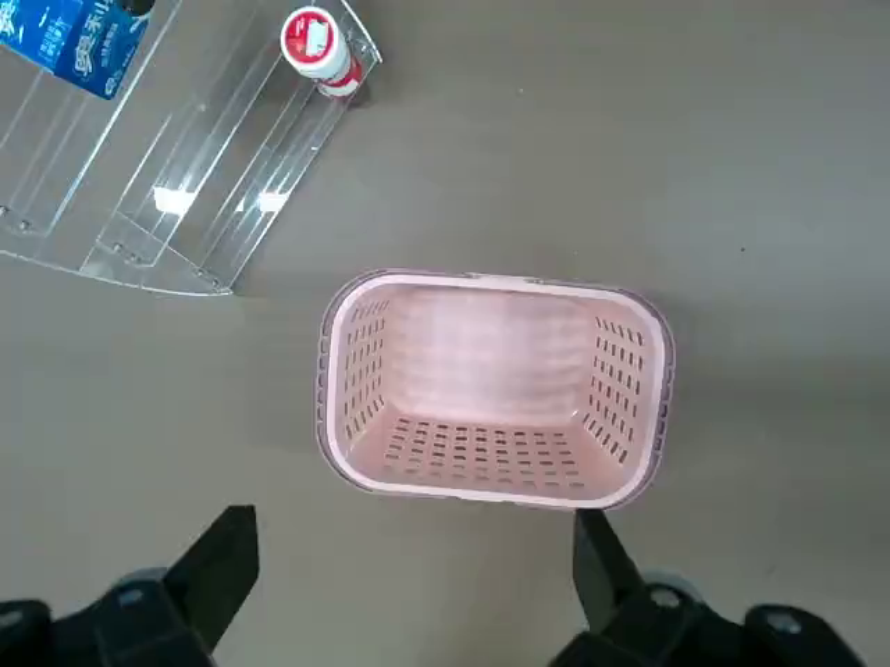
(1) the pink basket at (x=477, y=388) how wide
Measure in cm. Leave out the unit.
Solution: 20
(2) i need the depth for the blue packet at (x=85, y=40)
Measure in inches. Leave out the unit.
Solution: 14
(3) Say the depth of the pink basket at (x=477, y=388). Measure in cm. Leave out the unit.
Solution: 63
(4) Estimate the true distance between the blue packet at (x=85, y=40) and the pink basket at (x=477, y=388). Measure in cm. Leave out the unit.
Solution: 47
